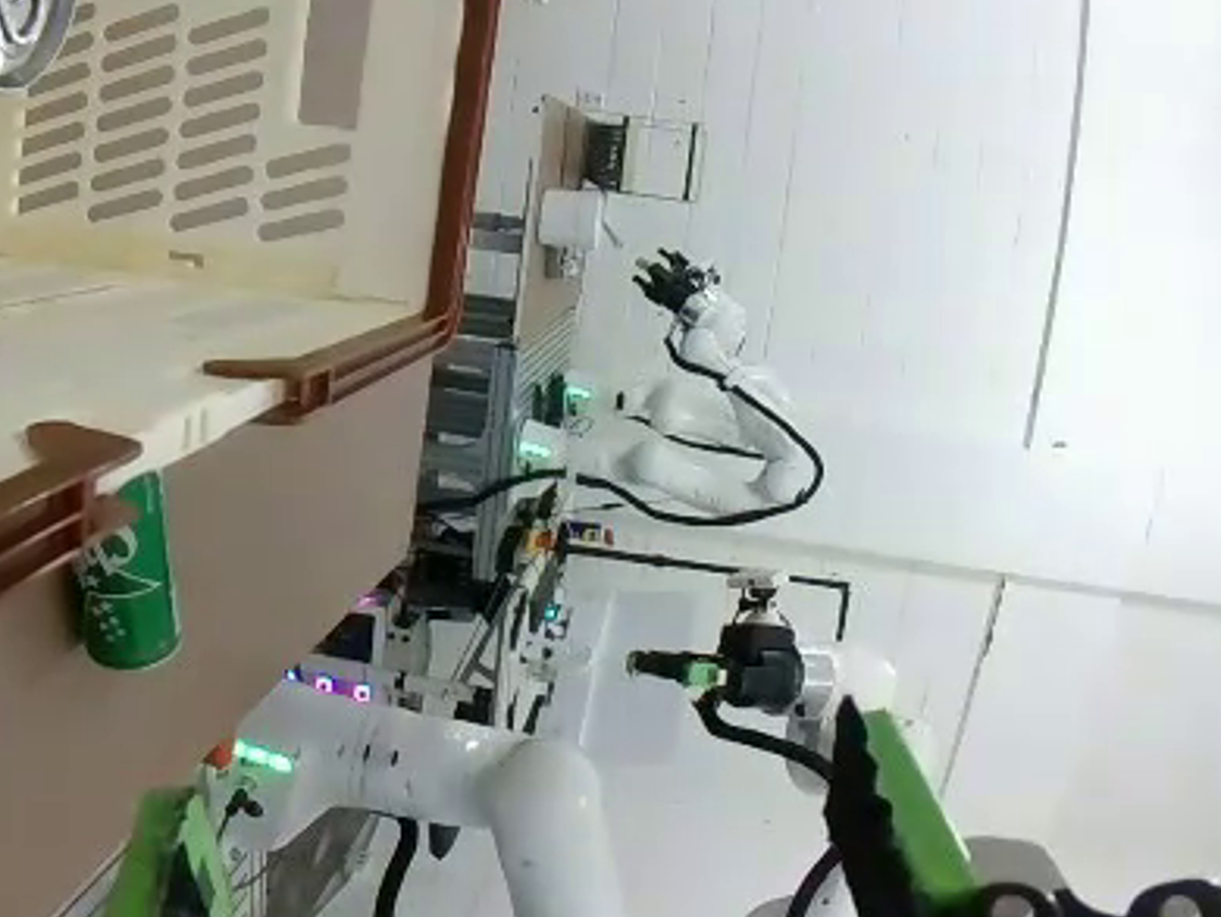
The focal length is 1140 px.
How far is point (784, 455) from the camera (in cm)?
271.1
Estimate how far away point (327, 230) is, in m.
0.396
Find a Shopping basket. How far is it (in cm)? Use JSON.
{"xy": [255, 35], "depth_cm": 38.6}
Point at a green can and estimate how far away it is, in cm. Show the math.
Location: (123, 577)
Edge pixels: (72, 575), (169, 568)
Size in the image = √((169 - 72)² + (575 - 568)²) = 97 px
Actual size ≈ 4.9 cm
Depth = focal length · actual size / size in the image = 1140 · 4.9 / 97 = 57.6 cm
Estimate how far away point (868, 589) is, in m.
4.104
